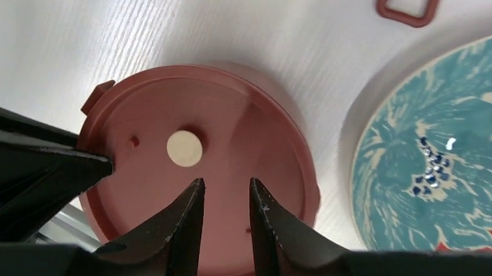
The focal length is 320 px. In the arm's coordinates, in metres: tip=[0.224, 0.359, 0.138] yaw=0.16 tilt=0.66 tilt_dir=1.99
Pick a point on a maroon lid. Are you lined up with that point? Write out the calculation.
Maroon lid: at (229, 133)
Spot straight below the gripper: (237, 160)
Error right in the image ~ -0.004 m
Error up in the image ~ 0.015 m
Image right, in the arm's axes = (cos(yaw), sin(yaw)) = (cos(0.16), sin(0.16)) = (0.987, 0.159)
Image up, in the arm's axes = (-sin(yaw), cos(yaw)) = (-0.159, 0.987)
Move = error right * image right + error up * image up = -0.004 * (0.987, 0.159) + 0.015 * (-0.159, 0.987) = (-0.006, 0.014) m
New position = tip + move = (0.224, 0.359) + (-0.006, 0.014) = (0.218, 0.373) m
Length of the move = sqrt((-0.006)**2 + 0.014**2) = 0.015 m
Lined up (within 0.02 m)? 0.015 < 0.02, so yes
